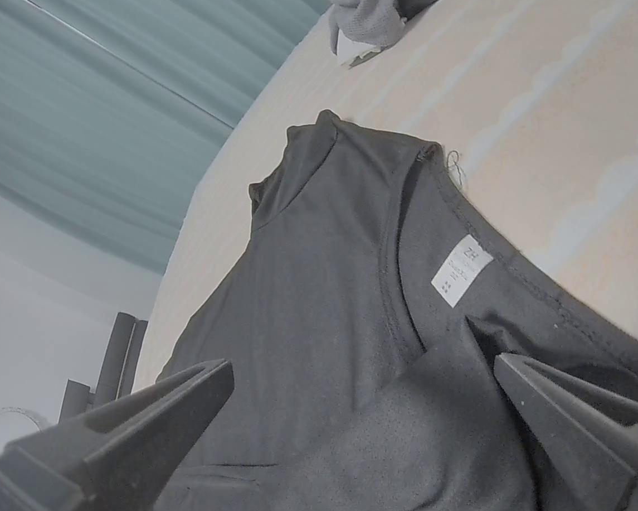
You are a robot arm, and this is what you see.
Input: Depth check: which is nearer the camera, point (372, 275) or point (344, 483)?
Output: point (344, 483)
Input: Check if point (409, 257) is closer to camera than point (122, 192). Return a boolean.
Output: true
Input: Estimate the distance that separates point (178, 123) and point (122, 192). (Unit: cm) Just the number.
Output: 79.8
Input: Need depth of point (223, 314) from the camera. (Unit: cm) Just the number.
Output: 35.8
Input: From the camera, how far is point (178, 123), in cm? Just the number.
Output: 160.7
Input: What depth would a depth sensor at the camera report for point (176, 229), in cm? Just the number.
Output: 227.0
